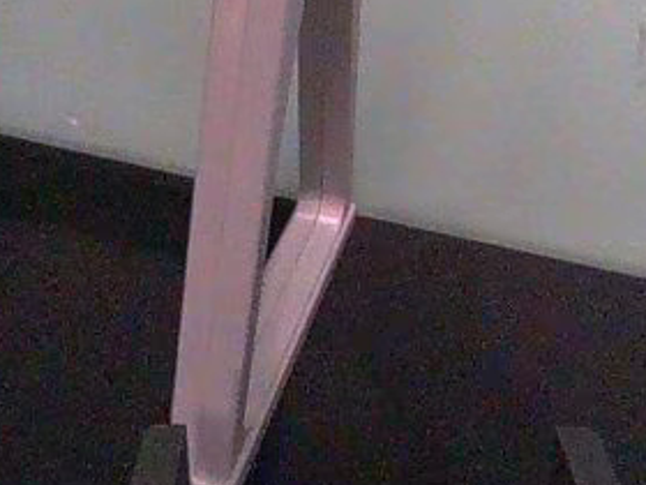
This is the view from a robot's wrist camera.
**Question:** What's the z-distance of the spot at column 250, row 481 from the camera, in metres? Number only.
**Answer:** 0.310

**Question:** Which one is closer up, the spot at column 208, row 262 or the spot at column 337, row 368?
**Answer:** spot at column 208, row 262

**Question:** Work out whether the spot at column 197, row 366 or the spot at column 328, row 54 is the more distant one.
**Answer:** spot at column 328, row 54

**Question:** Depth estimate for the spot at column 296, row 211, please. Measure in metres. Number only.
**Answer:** 0.396

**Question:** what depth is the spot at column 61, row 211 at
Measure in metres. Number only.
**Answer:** 0.416

